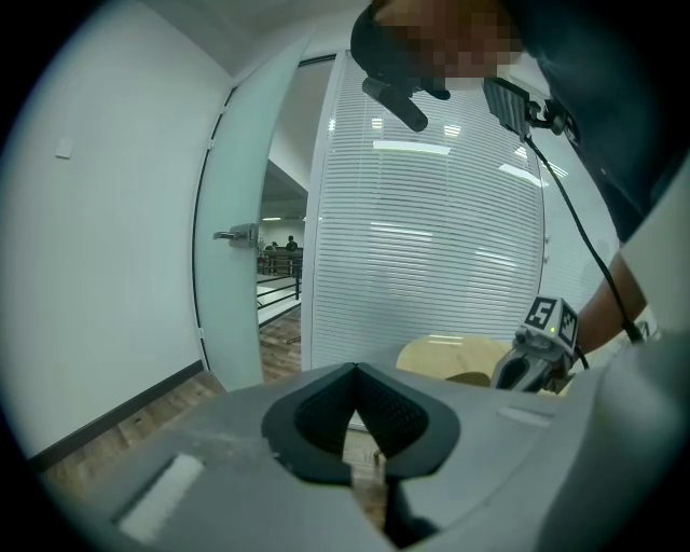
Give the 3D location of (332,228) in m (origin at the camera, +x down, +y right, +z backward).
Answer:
(-0.207, -0.070, -0.658)

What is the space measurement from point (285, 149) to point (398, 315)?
305.0 cm

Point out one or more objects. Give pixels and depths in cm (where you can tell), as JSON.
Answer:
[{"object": "slatted blind wall", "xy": [431, 215], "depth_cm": 59.0}, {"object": "glass door", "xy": [233, 237]}]

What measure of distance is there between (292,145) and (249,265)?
2.970 metres

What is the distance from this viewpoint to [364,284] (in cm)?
67.1

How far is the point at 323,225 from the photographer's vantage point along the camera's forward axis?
0.659 metres

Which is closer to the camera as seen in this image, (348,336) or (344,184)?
(344,184)

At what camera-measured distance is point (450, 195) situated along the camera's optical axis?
0.564m

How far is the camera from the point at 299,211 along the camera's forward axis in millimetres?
3446

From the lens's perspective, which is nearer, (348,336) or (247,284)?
(247,284)

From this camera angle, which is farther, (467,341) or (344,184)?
(344,184)

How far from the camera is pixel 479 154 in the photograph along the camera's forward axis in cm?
50.3

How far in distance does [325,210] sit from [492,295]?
0.820 metres

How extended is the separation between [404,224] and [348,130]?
0.504m

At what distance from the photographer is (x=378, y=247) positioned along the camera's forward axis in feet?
2.109

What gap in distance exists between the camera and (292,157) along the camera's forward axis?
2.435 meters

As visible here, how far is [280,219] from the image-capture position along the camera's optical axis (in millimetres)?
3517

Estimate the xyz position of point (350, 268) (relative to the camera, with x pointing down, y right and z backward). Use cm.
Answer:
(-3.5, 0.6, -67.1)
